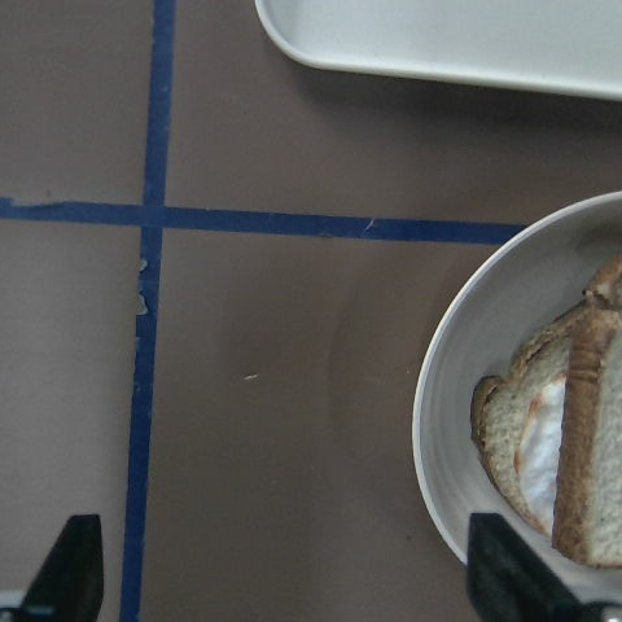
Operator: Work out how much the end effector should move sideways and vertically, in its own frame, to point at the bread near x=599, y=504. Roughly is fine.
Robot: 0.14 m right, 0.03 m down.
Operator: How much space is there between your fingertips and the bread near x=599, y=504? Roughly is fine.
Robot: 0.16 m.
